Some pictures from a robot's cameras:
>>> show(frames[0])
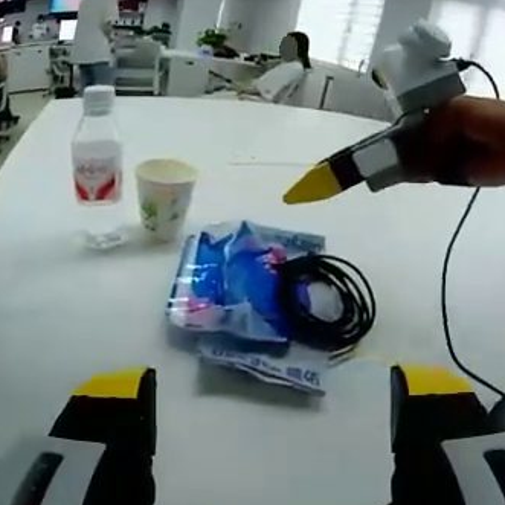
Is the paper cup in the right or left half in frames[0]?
Left
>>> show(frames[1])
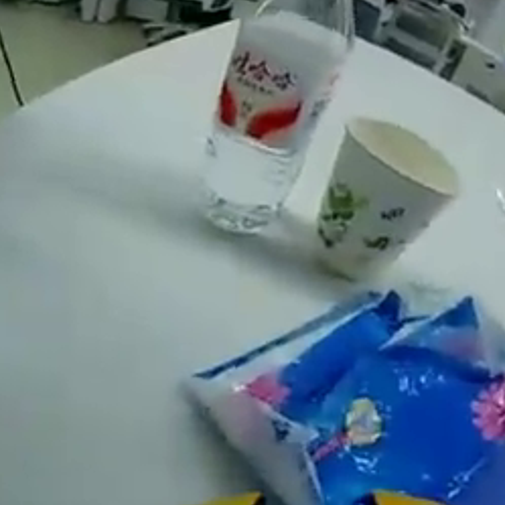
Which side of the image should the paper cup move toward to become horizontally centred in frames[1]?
Left
